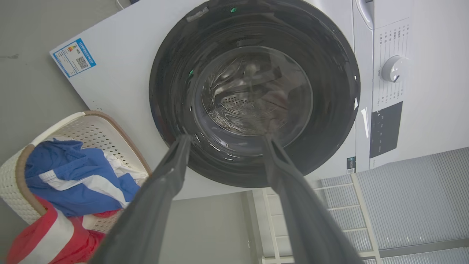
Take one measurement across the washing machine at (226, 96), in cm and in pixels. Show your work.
Real size ≈ 76.6 cm
Edges: (85, 102), (373, 90)
Size in pixels = √((373 − 85)² + (102 − 90)²) = 288 px
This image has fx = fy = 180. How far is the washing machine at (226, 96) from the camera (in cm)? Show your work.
Distance = focal length × real size / size in pixels = 180 × 76.6 / 288 = 47.9 cm
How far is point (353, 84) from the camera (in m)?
0.372
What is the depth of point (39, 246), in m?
0.263
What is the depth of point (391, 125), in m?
0.466
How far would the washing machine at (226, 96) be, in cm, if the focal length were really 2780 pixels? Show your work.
Distance = focal length × real size / size in pixels = 2780 × 76.6 / 288 = 739.4 cm
